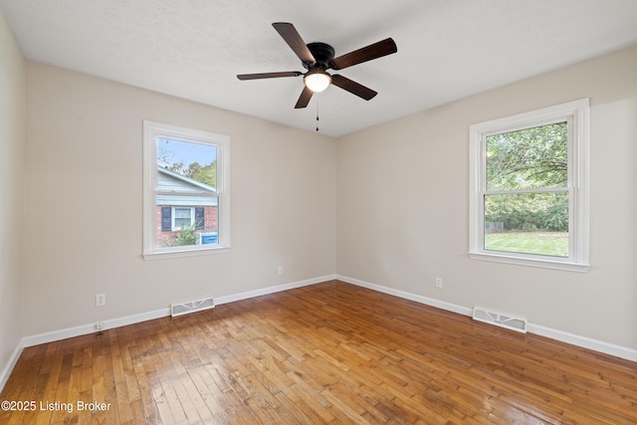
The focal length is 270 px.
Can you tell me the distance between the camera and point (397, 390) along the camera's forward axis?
197cm

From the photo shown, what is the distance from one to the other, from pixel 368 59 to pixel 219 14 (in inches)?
44.9

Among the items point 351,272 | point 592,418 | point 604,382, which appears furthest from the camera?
point 351,272

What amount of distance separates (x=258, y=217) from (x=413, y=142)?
2.56m

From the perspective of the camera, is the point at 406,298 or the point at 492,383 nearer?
the point at 492,383

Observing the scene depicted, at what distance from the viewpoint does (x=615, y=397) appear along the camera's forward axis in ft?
6.25

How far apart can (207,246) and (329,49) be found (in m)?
2.82

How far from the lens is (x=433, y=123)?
3.76 metres

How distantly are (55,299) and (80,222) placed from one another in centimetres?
77

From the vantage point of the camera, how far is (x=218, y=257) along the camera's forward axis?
379 cm

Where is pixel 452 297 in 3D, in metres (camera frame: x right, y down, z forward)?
(1.73, 1.09, 3.55)

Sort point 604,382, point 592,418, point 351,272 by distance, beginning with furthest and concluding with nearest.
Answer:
point 351,272, point 604,382, point 592,418

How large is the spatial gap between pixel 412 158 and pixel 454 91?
1.04 m

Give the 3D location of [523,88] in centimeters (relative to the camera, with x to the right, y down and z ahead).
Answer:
(221, -135, 297)

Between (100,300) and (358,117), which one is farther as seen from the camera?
(358,117)

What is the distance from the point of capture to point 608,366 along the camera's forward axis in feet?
7.47

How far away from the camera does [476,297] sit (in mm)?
3330

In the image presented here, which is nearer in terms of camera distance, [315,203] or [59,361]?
[59,361]

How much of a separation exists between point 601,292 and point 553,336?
62cm

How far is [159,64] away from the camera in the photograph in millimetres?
2652

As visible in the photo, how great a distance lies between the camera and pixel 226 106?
12.2ft

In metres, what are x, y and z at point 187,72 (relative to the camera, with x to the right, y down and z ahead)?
(-1.33, -1.43, 2.79)

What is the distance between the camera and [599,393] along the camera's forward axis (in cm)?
195
